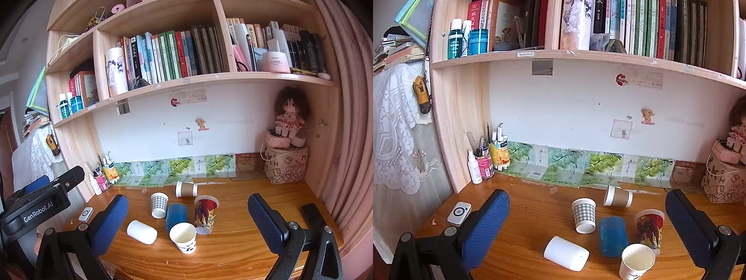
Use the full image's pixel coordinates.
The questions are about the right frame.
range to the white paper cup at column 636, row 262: 341 mm
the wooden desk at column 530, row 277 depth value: 325 mm
